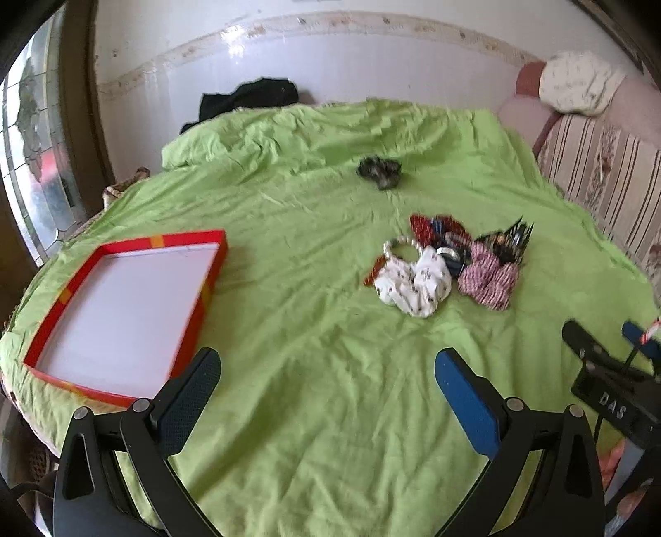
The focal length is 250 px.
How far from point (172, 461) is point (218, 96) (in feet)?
3.17

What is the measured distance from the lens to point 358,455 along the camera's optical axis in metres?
0.14

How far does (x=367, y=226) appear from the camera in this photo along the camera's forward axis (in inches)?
15.01

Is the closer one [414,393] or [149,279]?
[414,393]

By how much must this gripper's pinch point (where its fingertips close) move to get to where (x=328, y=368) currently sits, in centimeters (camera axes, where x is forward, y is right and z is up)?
(7.0, 0.0, -4.1)

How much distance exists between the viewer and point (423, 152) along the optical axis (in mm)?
555

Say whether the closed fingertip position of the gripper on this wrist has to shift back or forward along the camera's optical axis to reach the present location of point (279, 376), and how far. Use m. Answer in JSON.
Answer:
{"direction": "forward", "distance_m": 0.062}

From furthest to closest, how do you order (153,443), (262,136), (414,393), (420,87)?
(420,87), (262,136), (414,393), (153,443)

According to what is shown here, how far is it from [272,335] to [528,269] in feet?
1.18

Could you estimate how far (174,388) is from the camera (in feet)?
0.23

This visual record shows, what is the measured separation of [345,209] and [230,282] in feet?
0.78

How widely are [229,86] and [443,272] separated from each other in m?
1.00

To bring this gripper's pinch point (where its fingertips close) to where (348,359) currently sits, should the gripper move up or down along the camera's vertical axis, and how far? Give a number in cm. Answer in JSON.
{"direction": "down", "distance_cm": 3.5}

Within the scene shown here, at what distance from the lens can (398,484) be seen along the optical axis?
0.12 m

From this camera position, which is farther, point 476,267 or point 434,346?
point 476,267

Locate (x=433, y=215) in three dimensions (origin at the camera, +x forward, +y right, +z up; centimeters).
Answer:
(42.0, 18.9, 11.0)

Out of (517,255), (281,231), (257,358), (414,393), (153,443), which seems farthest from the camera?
(281,231)

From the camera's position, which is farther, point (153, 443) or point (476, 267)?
point (476, 267)

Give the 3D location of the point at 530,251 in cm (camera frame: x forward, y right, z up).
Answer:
(32.4, 33.7, 4.2)

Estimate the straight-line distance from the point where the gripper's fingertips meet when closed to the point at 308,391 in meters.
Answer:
0.08

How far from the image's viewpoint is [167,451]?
5.3 cm

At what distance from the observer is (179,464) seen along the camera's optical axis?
126 mm

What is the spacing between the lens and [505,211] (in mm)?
428

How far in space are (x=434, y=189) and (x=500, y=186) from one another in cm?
17.0

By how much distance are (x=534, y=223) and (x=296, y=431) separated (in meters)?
0.55

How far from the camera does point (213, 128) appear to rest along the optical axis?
0.59 metres

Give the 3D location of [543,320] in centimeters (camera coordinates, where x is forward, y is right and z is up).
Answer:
(21.8, 25.5, -5.2)
